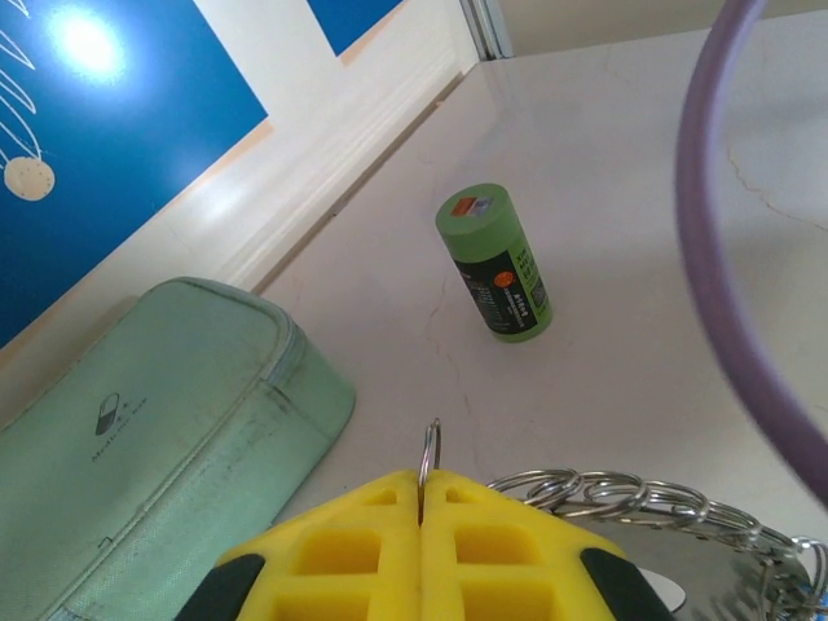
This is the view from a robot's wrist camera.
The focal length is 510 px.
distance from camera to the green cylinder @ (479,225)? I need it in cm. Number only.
30.4
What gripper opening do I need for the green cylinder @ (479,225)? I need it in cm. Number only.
4.6
